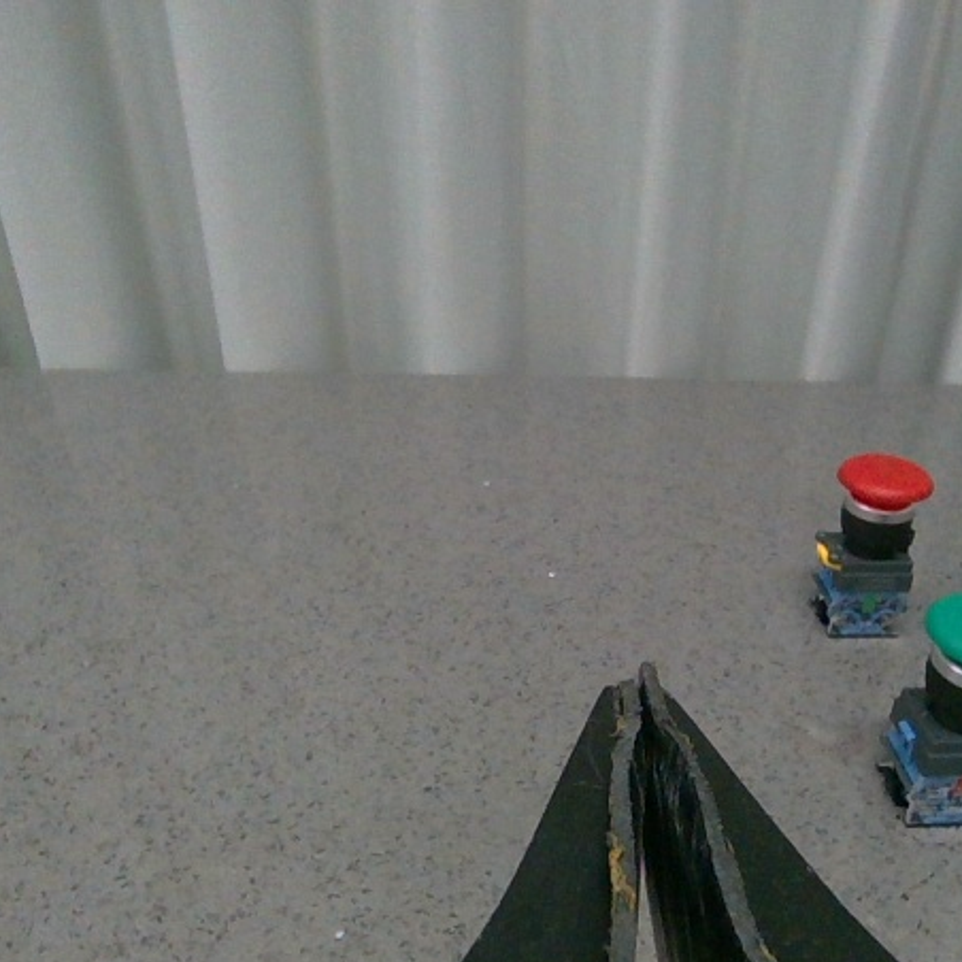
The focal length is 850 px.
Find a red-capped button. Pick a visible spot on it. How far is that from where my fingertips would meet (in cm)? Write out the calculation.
Where the fingertips would meet: pixel (616, 702), depth ≈ 10.2 cm
Red-capped button: pixel (880, 479), depth ≈ 35.6 cm
Forward = object depth − fingertip depth = 35.6 − 10.2 = 25.4 cm
Right of the fingertips ≈ 13.3 cm
Down from the fingertips ≈ -4.0 cm
Total distance = √(forward² + right² + down²) = √(25.4² + 13.3² + (-4.0)²) = 28.9 cm
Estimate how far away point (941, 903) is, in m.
0.268
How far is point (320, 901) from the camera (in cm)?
26.6
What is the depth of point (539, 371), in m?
0.707
